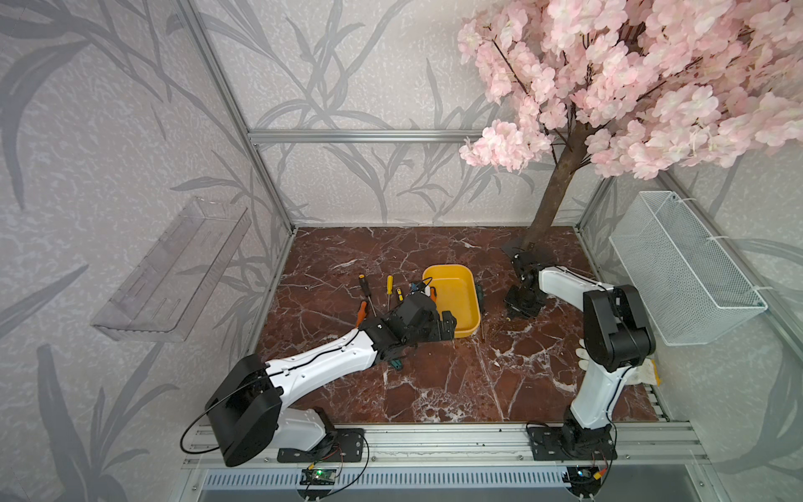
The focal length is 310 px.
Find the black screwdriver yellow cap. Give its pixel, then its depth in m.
(362, 279), 1.047 m
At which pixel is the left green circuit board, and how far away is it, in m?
(320, 477), 0.714 m
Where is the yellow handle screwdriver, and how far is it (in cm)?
(389, 281), 104.8 cm
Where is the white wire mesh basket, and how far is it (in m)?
(684, 275), 0.643 m
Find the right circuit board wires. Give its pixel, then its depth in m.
(584, 481), 0.730 m
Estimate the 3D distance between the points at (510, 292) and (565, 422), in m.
0.35
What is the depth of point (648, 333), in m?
0.52
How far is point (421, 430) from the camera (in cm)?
78.1
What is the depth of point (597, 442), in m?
0.69
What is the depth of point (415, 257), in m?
1.14
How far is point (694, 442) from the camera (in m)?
0.77
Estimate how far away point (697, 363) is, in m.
0.76
